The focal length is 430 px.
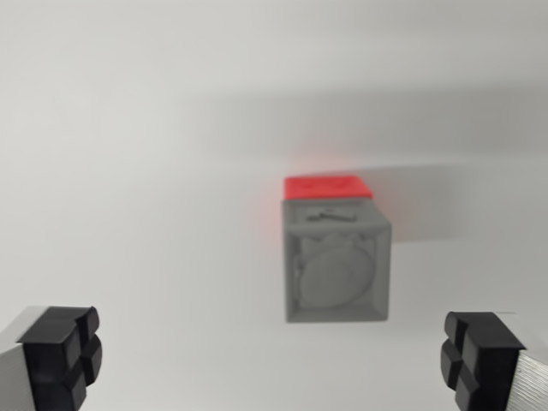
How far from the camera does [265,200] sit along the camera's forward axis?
31.9 centimetres

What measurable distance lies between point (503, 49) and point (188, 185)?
0.235 meters

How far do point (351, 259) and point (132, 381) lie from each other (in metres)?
0.240

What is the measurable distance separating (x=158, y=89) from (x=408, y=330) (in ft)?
0.863

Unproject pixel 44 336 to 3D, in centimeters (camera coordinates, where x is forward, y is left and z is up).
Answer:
(9.0, 4.9, -2.7)

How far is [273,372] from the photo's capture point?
35.8cm

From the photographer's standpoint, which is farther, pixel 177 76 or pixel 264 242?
pixel 264 242

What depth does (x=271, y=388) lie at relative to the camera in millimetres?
363

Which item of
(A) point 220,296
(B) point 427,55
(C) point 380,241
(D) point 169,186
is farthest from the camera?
(A) point 220,296

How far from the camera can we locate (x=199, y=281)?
1.102 feet

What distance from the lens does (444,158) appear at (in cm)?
31.2

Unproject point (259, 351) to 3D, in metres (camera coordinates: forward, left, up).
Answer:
(0.353, 0.017, -0.117)

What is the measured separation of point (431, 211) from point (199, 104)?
0.605 feet

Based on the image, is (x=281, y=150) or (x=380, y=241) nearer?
(x=380, y=241)

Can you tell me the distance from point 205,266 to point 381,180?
147 mm

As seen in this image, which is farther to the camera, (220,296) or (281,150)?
(220,296)

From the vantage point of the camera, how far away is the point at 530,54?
0.293 meters

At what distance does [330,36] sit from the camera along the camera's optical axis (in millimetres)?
289

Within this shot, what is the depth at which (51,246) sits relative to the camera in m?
0.327

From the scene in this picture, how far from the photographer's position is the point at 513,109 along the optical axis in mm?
303

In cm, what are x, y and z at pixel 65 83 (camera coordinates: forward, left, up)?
(29.6, 14.6, 8.4)

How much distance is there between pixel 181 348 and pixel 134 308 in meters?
0.050

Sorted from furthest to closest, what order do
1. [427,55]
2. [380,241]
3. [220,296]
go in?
[220,296]
[427,55]
[380,241]
